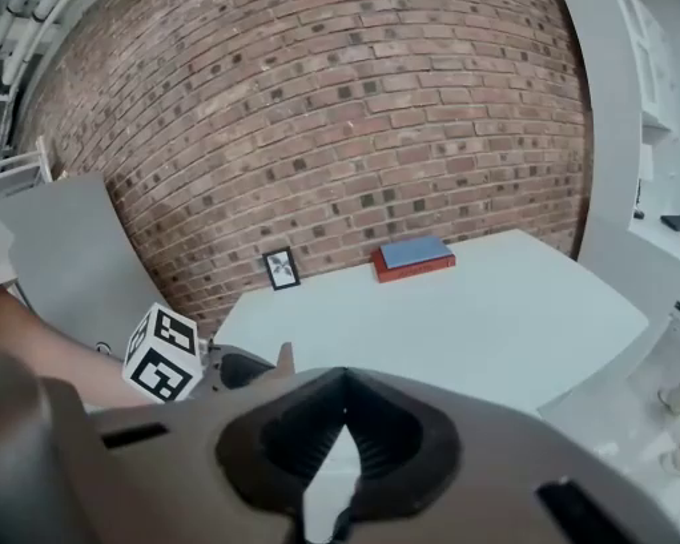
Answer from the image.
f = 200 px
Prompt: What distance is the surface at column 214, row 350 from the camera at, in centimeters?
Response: 24.8 cm

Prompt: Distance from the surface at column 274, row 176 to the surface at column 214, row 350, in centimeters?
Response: 55.7 cm

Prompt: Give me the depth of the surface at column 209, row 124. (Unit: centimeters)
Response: 50.9 cm

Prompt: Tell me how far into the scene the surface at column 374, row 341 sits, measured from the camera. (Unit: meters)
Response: 0.441 m

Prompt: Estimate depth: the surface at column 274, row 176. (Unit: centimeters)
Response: 60.9 cm

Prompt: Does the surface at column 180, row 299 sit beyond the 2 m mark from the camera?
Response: no

